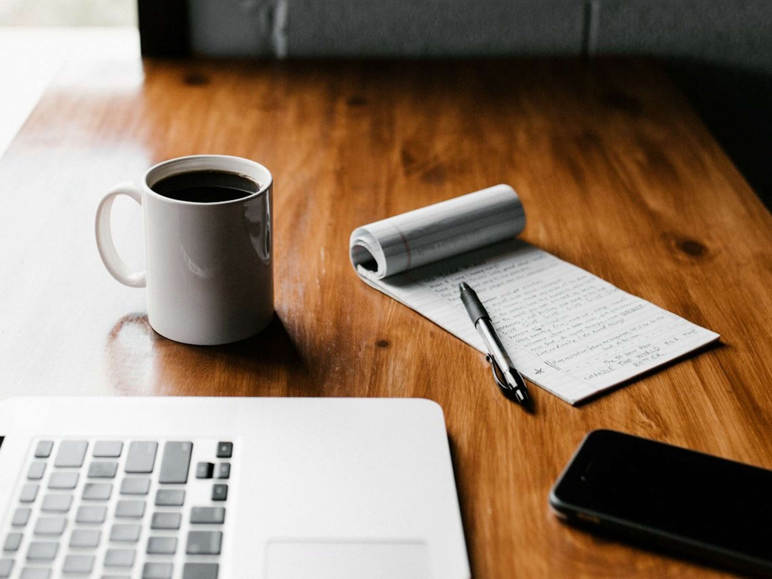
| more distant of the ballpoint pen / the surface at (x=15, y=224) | The surface at (x=15, y=224) |
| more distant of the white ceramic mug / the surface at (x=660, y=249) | The surface at (x=660, y=249) |
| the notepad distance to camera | 0.783 meters |
